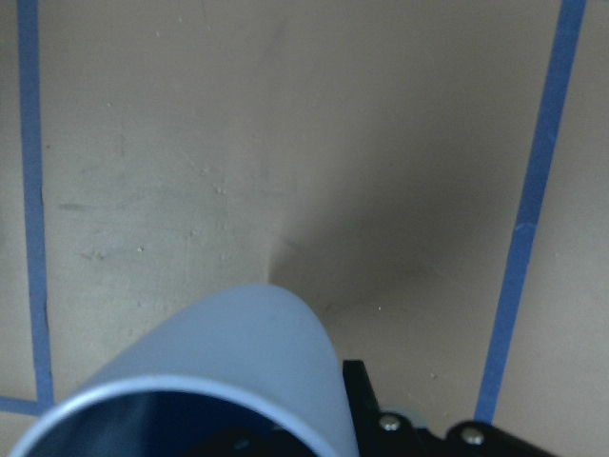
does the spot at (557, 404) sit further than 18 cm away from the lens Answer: Yes.
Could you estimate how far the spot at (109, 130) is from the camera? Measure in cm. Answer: 20.8 cm.
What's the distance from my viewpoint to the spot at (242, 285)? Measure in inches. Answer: 8.7 in.
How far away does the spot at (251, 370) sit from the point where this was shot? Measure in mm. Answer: 104 mm.
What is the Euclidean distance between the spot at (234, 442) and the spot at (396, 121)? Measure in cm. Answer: 14.7 cm.
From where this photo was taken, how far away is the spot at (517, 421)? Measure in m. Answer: 0.228 m.
